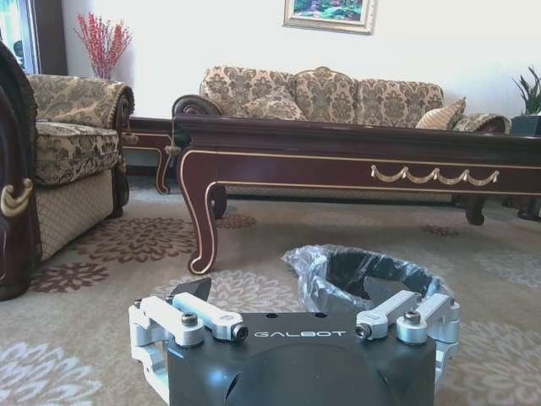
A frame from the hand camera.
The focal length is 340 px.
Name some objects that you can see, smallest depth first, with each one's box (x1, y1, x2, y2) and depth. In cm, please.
- black trash bin: [282, 245, 454, 313], 62.6 cm
- dark wood coffee table: [175, 114, 541, 274], 101.9 cm
- patterned cushion: [35, 122, 120, 184], 102.9 cm
- patterned armchair: [0, 42, 134, 300], 104.0 cm
- patterned cushion: [28, 74, 133, 129], 148.0 cm
- wooden side table: [123, 117, 174, 194], 217.4 cm
- patterned cushion: [452, 113, 511, 134], 229.8 cm
- patterned cushion: [416, 98, 466, 130], 246.4 cm
- patterned cushion: [243, 88, 306, 121], 254.5 cm
- patterned cushion: [199, 66, 292, 117], 263.3 cm
- red flower branch: [74, 13, 133, 79], 265.8 cm
- patterned cushion: [294, 67, 358, 123], 274.2 cm
- patterned sofa: [172, 66, 510, 201], 274.2 cm
- patterned cushion: [357, 80, 443, 128], 277.1 cm
- framed painting: [284, 0, 377, 35], 289.9 cm

